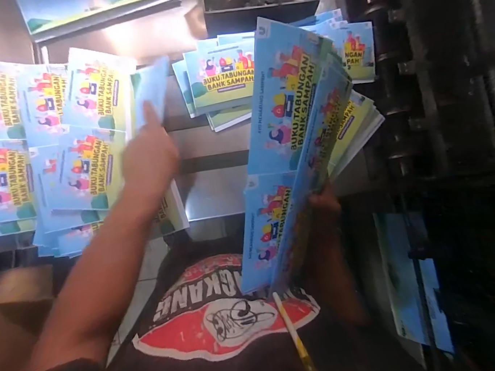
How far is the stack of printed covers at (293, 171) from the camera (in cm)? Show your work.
Edge pixels: (292, 25), (274, 291)
Actual size ≈ 35.0 cm
Size in pixels = √((292 − 274)² + (291 − 25)²) = 267 px
Focal length ≈ 250 px
Distance from the camera = focal length × actual size / size in pixels = 250 × 35.0 / 267 = 32.8 cm
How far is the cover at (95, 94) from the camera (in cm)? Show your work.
Edge pixels: (101, 52), (95, 128)
Actual size ≈ 14.9 cm
Size in pixels = √((101 − 95)² + (128 − 52)²) = 76 px
Distance from the camera = focal length × actual size / size in pixels = 250 × 14.9 / 76 = 49.0 cm
